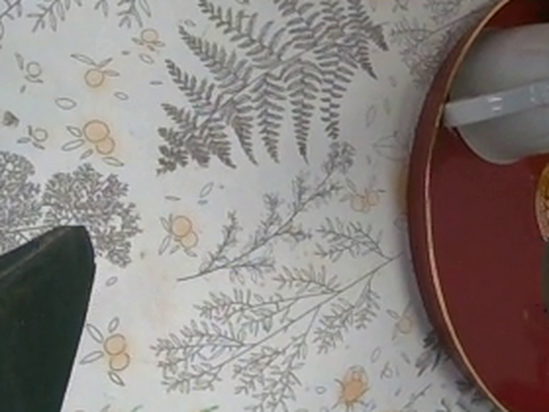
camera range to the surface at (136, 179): 35.9 centimetres.
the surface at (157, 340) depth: 36.5 centimetres.
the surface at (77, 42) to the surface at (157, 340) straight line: 14.0 centimetres.
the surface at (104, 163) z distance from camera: 35.1 centimetres.
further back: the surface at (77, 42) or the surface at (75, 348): The surface at (77, 42).
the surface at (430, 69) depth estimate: 45.0 centimetres.
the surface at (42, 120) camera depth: 33.7 centimetres.
